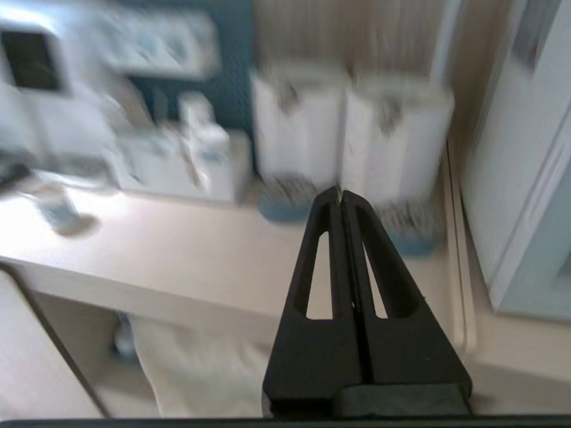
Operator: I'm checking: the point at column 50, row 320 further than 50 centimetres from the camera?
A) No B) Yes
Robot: B)
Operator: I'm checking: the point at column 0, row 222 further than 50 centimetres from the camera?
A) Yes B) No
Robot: A)
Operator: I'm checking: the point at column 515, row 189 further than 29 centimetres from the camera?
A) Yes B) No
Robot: A)
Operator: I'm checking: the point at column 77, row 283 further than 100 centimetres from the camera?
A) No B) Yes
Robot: A)
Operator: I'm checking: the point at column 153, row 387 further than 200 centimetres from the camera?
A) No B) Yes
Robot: A)
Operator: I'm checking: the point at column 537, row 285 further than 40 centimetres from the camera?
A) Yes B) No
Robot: A)
